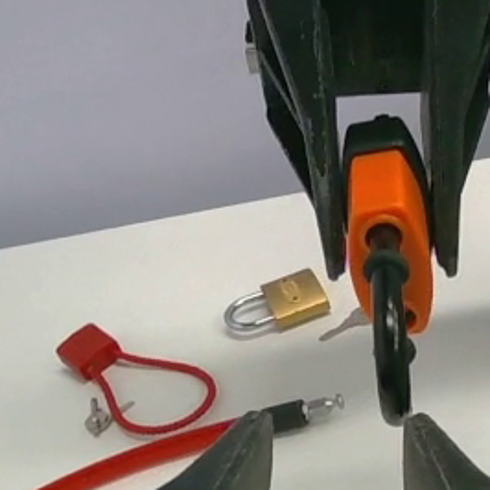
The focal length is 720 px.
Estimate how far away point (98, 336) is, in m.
0.51
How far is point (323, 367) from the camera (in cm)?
46.2
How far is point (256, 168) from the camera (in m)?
0.70
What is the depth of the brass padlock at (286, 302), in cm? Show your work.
Real size ≈ 7.2 cm
Edge pixels: (228, 324), (323, 289)
Size in pixels = √((323 - 228)² + (324 - 289)²) = 101 px
Depth = focal length × real size / size in pixels = 720 × 7.2 / 101 = 51.3 cm
